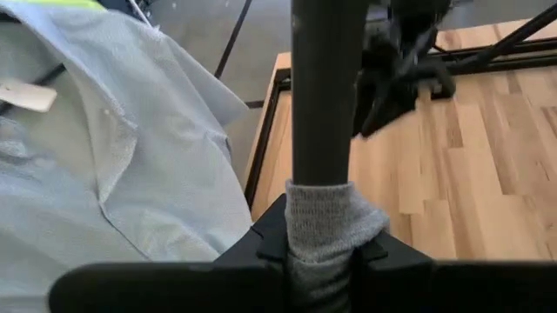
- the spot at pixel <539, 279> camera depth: 35 millimetres
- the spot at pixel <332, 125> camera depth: 60 millimetres
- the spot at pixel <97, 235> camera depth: 387 millimetres
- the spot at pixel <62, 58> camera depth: 331 millimetres
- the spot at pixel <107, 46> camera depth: 380 millimetres
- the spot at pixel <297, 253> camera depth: 66 millimetres
